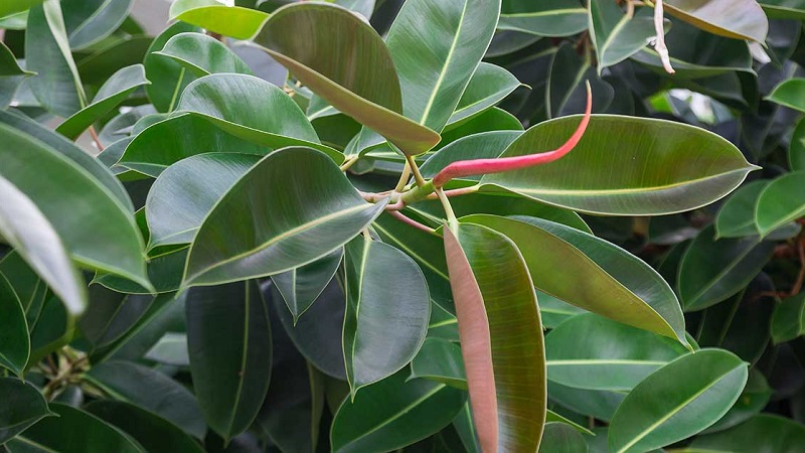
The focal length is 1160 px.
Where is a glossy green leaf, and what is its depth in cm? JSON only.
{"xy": [626, 167], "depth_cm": 82.8}
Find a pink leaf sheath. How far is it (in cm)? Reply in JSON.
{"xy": [517, 160], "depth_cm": 73.9}
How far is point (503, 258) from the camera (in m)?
0.777
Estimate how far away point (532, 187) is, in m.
0.847
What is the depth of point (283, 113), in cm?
90.3
